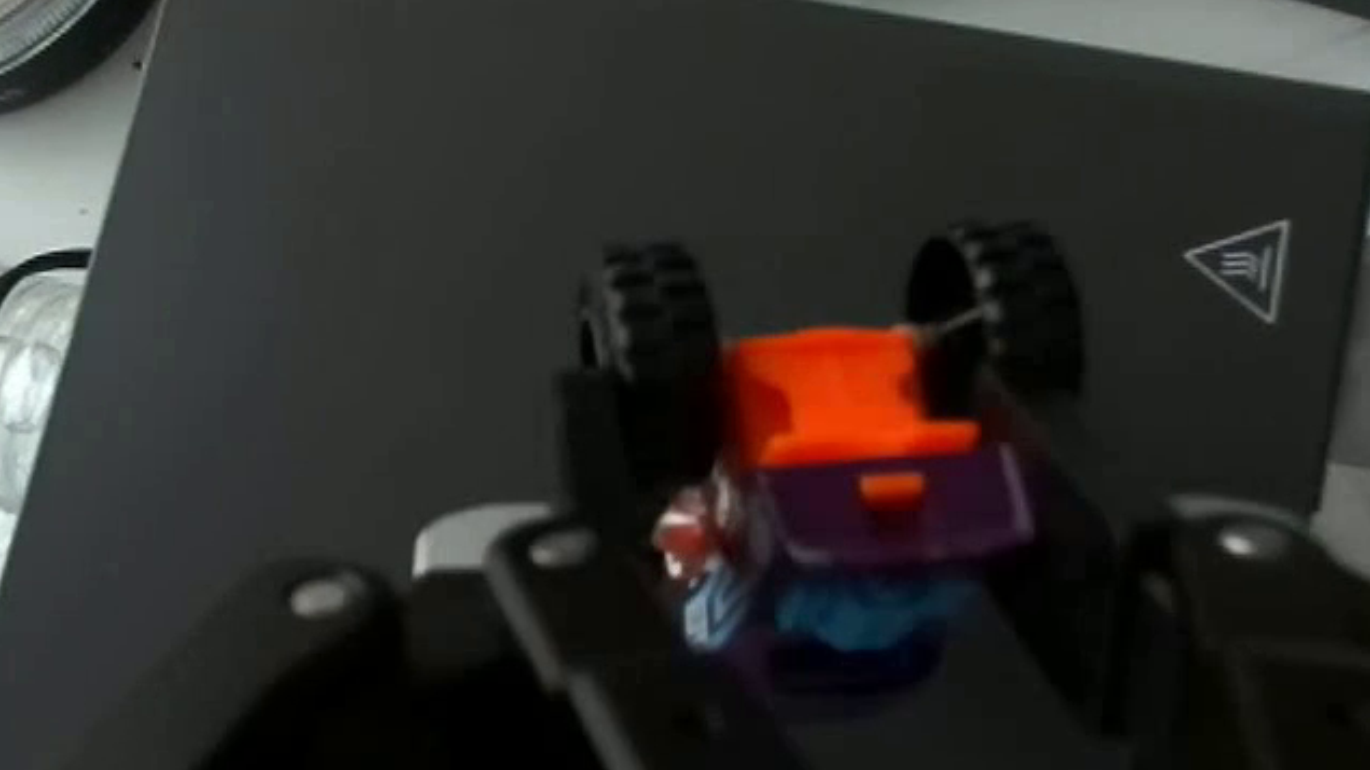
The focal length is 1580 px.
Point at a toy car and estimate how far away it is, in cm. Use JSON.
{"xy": [818, 456], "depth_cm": 15.4}
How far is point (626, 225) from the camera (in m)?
0.265
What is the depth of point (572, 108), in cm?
27.1
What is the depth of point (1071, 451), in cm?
14.5
